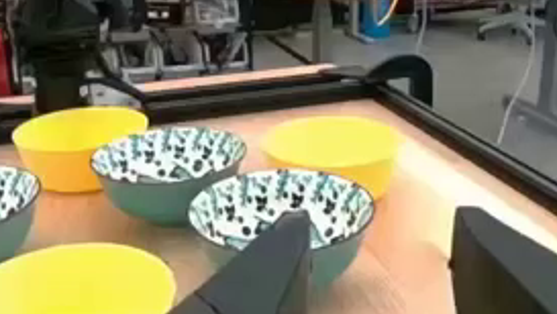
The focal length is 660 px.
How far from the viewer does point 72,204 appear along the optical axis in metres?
0.568

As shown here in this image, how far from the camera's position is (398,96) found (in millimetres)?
774

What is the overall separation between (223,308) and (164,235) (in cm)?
44.9

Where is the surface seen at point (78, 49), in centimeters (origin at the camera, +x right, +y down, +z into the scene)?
(-20.5, -11.2, 68.2)

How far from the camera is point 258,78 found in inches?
34.71

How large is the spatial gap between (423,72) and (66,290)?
568 millimetres

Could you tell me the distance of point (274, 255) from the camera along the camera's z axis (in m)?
0.086

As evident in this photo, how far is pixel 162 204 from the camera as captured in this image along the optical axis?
48.1 centimetres

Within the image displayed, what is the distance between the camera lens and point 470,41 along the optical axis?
4.679 metres

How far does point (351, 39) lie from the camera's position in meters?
4.863

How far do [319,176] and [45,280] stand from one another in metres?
0.193

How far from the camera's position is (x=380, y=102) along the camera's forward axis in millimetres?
803

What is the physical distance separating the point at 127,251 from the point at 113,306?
0.109ft

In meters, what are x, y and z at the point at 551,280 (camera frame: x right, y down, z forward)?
(0.032, 0.014, 0.076)

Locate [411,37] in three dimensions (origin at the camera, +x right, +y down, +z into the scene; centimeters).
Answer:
(101.0, -90.8, 487.6)

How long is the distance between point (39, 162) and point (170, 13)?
0.581 ft

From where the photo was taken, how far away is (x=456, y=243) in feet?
0.322
